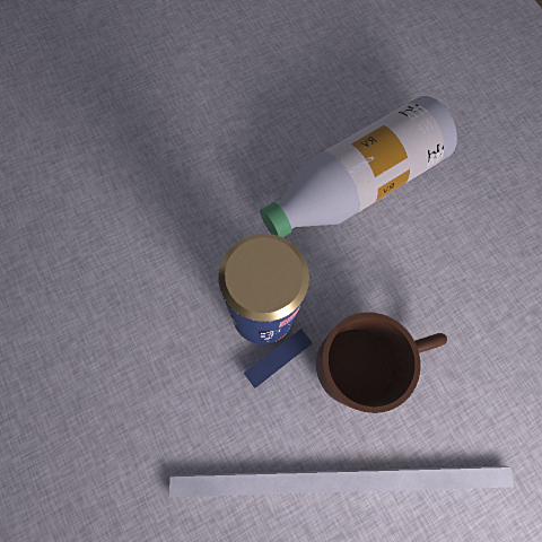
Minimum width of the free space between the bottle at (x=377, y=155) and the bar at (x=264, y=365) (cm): 8 cm
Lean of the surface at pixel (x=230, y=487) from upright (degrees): 90°
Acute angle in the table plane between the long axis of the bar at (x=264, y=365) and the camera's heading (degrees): 48°
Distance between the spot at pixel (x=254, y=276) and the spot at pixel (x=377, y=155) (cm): 17 cm
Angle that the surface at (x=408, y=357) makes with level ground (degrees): 88°
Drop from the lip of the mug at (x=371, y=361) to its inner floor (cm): 5 cm
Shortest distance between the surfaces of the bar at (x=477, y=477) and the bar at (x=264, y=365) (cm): 6 cm
